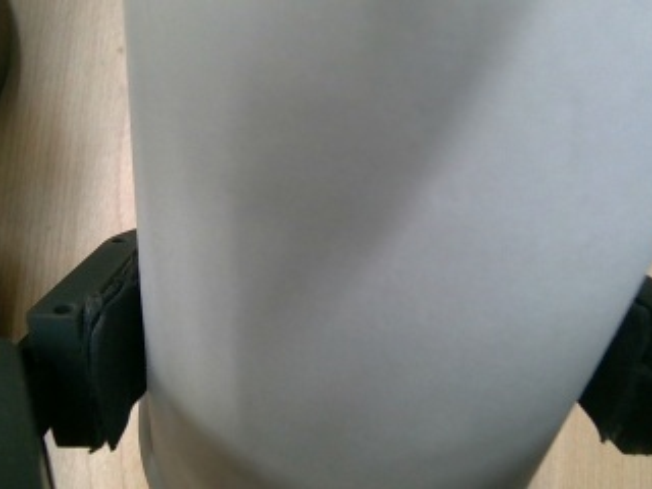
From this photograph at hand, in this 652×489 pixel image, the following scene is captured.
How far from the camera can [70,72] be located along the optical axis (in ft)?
0.486

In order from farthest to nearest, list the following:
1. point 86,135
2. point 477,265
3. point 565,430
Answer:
point 565,430
point 86,135
point 477,265

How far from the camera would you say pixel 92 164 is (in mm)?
148

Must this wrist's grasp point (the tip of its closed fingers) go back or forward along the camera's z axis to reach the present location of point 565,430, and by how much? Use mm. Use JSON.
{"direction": "forward", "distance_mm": 59}

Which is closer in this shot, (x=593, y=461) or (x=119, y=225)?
(x=119, y=225)

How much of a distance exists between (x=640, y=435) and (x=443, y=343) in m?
0.038

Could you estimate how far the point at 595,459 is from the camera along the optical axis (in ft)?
0.571

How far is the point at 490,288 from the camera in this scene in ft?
0.174

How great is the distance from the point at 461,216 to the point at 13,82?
0.537 feet

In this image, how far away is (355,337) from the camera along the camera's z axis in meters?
0.055

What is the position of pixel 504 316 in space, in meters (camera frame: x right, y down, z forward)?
(0.021, 0.009, 0.054)

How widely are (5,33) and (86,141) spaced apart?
0.044m

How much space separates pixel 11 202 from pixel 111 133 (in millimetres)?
41

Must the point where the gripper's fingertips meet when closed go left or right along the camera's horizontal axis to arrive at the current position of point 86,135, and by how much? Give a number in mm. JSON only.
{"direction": "left", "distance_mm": 85}

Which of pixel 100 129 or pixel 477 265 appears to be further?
pixel 100 129

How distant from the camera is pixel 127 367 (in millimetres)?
73

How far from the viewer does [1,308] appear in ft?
0.457

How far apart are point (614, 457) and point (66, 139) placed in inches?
9.19

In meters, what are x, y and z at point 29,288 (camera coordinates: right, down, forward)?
(-0.100, 0.015, 0.141)

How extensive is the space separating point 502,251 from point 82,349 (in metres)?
0.060

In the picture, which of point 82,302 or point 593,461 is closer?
point 82,302

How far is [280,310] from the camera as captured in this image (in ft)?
0.181

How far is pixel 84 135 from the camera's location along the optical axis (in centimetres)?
14.8

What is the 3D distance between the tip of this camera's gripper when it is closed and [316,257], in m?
0.062

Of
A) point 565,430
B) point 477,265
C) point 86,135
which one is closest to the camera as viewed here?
point 477,265

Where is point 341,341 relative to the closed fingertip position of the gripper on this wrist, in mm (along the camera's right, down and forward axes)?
(1, 5, -58)

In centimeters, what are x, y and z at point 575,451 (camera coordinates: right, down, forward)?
(9.4, 7.8, 17.3)
